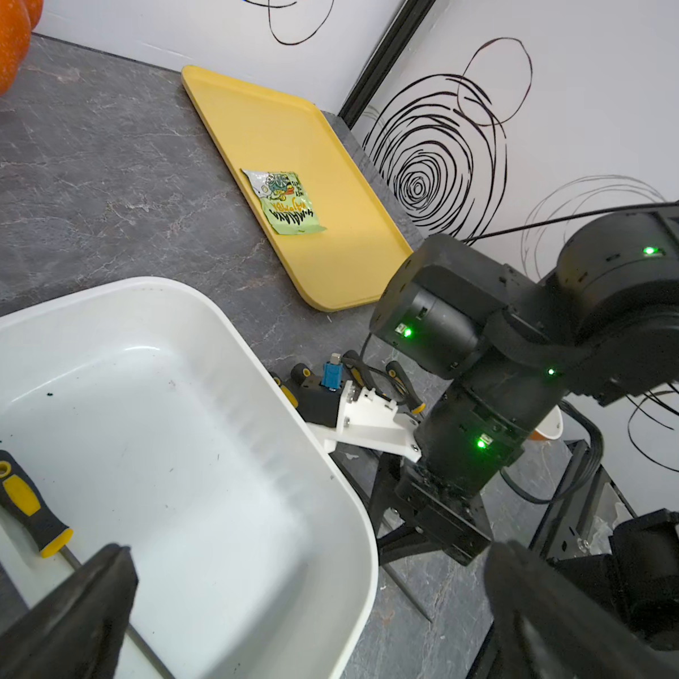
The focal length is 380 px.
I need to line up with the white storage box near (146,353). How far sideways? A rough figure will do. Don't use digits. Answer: Five inches to the left
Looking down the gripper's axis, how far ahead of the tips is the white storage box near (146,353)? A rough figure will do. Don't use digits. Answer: Eight inches
